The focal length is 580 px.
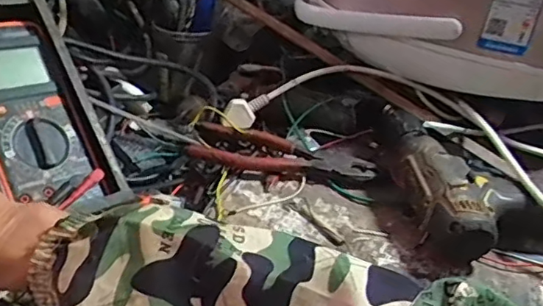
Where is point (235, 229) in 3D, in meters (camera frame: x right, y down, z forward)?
(-0.024, 0.050, 0.379)

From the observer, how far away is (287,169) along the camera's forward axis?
0.567 m

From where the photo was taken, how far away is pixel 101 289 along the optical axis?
34.8cm

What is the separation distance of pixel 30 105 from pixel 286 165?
0.237 metres

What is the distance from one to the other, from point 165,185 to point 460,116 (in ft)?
1.054

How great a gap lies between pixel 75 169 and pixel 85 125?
0.132 ft

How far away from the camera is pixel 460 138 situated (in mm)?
595

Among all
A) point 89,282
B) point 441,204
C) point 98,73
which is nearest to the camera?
point 89,282

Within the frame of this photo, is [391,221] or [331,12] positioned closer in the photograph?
[391,221]

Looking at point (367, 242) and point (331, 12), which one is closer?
point (367, 242)

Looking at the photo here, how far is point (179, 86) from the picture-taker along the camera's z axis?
2.329ft

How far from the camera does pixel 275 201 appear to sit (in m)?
0.537

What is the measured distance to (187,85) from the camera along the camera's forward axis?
702mm

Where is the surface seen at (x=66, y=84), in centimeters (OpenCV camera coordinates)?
(-18.0, -6.1, 50.8)

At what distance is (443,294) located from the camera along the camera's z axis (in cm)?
34.8

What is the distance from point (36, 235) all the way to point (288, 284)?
16.9 cm

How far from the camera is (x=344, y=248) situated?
0.495 meters

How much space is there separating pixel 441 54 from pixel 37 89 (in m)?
0.384

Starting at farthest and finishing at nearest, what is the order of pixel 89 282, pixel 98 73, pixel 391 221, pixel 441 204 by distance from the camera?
pixel 98 73, pixel 391 221, pixel 441 204, pixel 89 282

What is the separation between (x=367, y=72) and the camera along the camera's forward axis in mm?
626

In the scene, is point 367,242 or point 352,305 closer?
point 352,305

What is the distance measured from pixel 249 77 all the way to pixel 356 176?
20.9 centimetres

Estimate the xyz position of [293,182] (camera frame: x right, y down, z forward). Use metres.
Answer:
(0.022, 0.029, 0.567)
